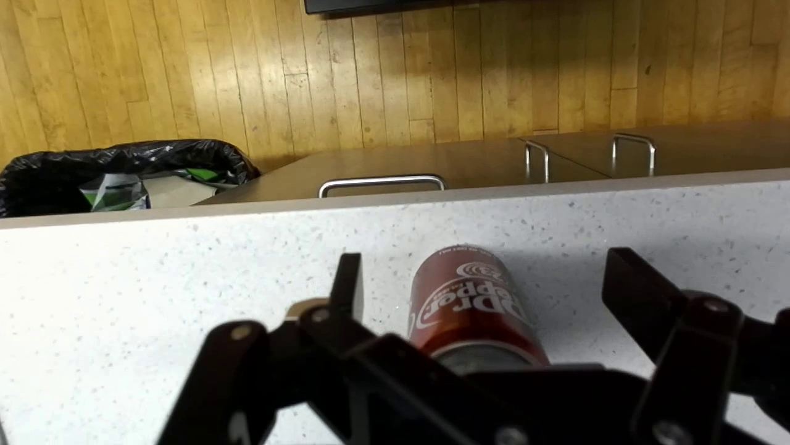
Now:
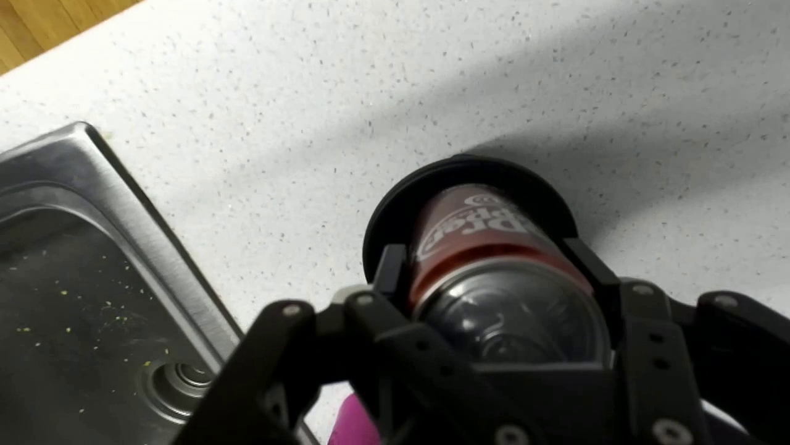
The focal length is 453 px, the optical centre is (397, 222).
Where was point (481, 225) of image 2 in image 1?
moved
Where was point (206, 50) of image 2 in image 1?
[68, 282]
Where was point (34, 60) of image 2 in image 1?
out of view
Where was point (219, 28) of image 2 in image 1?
[87, 269]
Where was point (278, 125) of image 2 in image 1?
[119, 363]
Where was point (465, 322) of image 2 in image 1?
moved
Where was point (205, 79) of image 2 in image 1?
[59, 304]
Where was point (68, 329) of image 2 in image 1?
out of view
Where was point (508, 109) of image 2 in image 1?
hidden
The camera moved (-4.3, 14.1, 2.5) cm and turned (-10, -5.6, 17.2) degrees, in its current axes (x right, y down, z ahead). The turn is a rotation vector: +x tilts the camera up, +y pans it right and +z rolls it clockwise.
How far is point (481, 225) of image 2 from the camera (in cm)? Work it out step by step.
In image 1: it moved, so can't triangulate
Depth by eye: about 13.7 cm
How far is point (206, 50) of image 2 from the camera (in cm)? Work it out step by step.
In image 1: (68, 282)
Lens distortion: small
With the camera's turn undone = (68, 282) rotated by (10, 5.6, -17.2) degrees = (155, 283)
Disparity in y = 283 - 50 = 233 px
Pixels from centre = 283 - 222 = 61 px
Depth = (focal length * move down - pixels from centre * move ahead) / disparity = (453 * 14.1 - 61 * 2.5) / 233 = (6387.3 - 152.5) / 233 = 6234.8 / 233 = 26.8 cm
